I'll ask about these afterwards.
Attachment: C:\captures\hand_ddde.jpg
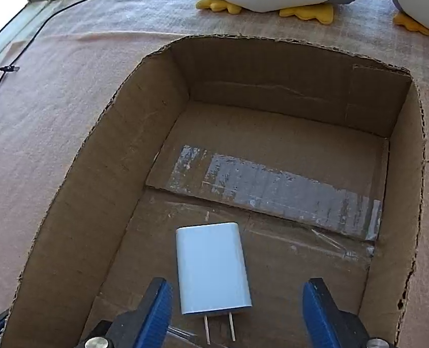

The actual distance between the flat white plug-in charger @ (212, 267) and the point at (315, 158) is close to 96 millimeters.
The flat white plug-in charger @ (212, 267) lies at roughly 158 millimeters from the camera.
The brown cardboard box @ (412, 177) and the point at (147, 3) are 386 millimeters apart.
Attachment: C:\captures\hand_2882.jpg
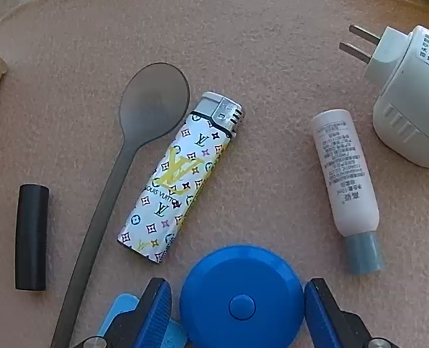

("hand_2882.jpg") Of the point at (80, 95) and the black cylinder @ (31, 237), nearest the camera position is the black cylinder @ (31, 237).
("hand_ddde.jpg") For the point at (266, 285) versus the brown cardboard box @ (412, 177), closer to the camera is the brown cardboard box @ (412, 177).
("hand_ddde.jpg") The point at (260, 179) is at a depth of 196 millimeters.
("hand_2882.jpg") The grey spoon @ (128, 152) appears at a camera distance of 143 millimeters.
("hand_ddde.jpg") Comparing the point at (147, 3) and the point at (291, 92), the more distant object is the point at (147, 3).
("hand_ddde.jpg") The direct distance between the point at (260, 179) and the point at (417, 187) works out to 100 millimeters.
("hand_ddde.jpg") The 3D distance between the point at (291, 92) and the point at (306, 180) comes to 60 millimeters.
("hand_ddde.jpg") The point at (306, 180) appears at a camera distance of 188 millimeters.
